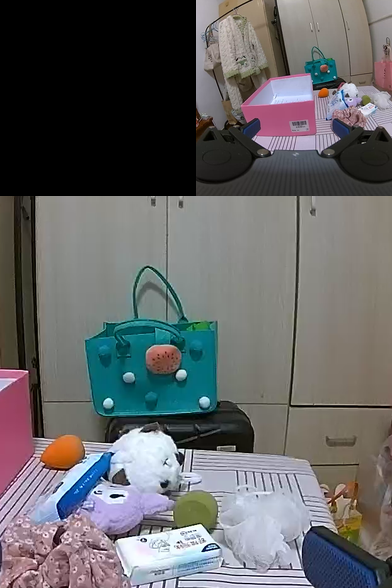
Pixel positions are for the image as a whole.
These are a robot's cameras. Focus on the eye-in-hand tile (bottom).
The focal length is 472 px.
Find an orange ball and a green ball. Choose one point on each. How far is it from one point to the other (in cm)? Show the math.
Orange ball: pixel (62, 451), depth ≈ 54.7 cm
Green ball: pixel (195, 509), depth ≈ 42.1 cm
Difference across the image ≈ 15.2 cm
Depth difference = 54.7 − 42.1 = 12.6 cm
Straight-line distance = √(difference across the image² + depth difference²) = √(15.2² + 12.6²) = 19.7 cm
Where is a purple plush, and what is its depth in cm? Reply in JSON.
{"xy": [121, 504], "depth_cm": 41.6}
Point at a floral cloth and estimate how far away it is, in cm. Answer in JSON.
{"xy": [55, 567], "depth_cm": 32.3}
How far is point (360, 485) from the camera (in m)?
1.325
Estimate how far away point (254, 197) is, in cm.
111.7
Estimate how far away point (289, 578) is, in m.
0.364
